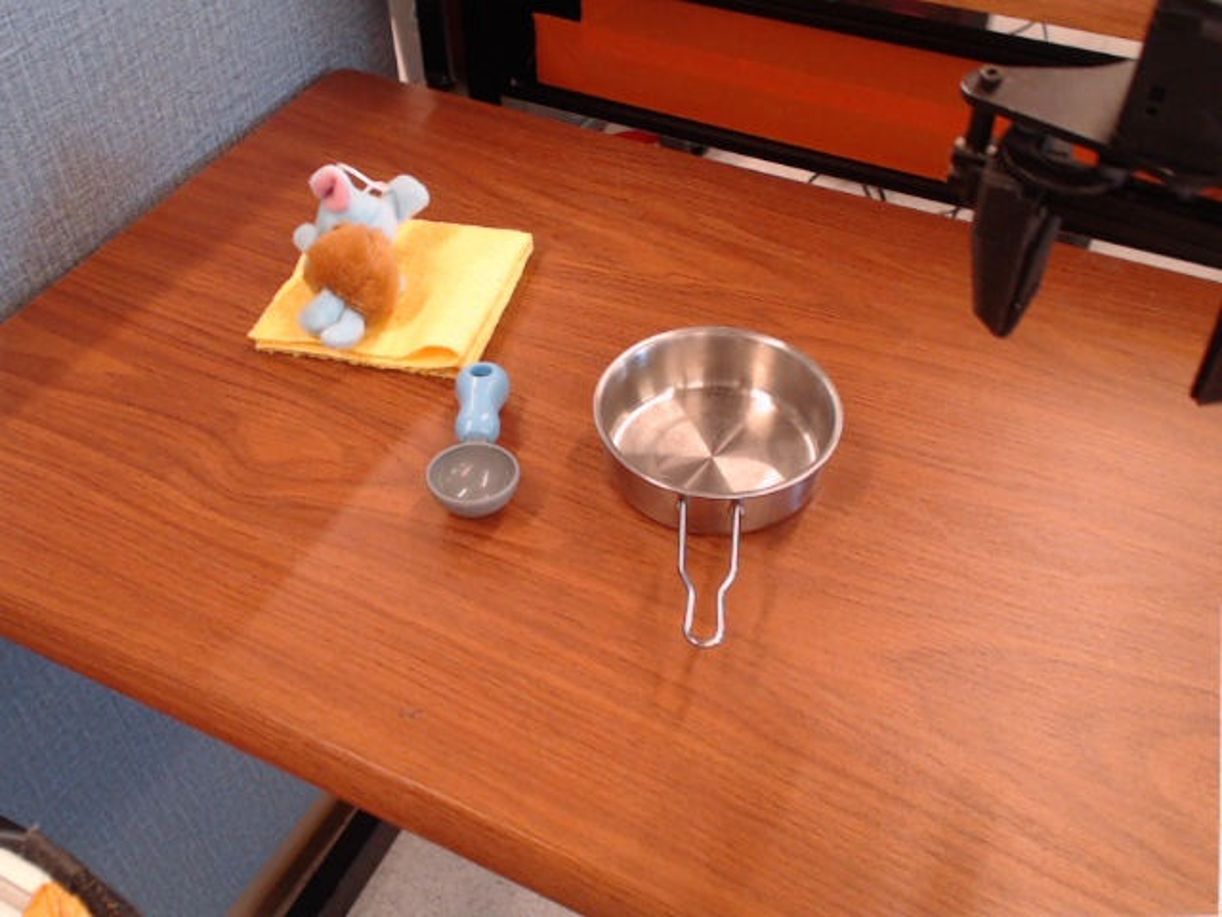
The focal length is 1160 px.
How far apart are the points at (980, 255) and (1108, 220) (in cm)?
3.1
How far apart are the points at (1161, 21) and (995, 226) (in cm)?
6.4
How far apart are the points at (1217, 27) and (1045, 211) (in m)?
0.060
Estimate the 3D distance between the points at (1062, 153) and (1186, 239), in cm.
3.6
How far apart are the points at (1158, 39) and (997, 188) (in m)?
0.051
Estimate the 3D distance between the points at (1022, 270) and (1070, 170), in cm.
3.0
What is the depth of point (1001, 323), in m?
0.314
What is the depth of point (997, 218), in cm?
28.7
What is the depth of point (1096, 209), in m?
0.281
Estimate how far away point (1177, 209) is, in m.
0.273
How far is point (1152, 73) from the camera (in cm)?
24.3
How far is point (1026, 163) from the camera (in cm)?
28.1
